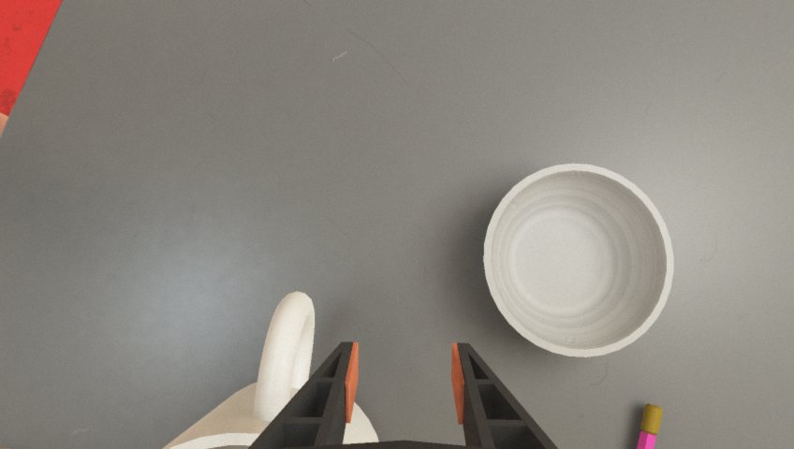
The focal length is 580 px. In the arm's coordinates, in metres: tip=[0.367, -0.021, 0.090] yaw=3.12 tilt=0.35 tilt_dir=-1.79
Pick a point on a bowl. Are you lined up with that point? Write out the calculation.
Bowl: at (579, 260)
Going straight down, the gripper lands at: (384, 328)
Error right in the picture ≈ 0.088 m
Error up in the picture ≈ 0.033 m
Picture right, in the arm's axes = (cos(yaw), sin(yaw)) = (cos(3.12), sin(3.12)) = (-1.000, 0.022)
Picture up, in the arm's axes = (-sin(yaw), cos(yaw)) = (-0.022, -1.000)
Move = error right × picture right + error up × picture up = 0.088 × (-1.000, 0.022) + 0.033 × (-0.022, -1.000) = (-0.089, -0.031) m
Target = tip + move = (0.367, -0.021) + (-0.089, -0.031) = (0.278, -0.052) m
Distance to move = √((-0.089)² + (-0.031)²) = 0.094 m
Lined up (within 0.02 m)? 0.094 ≥ 0.02, so no
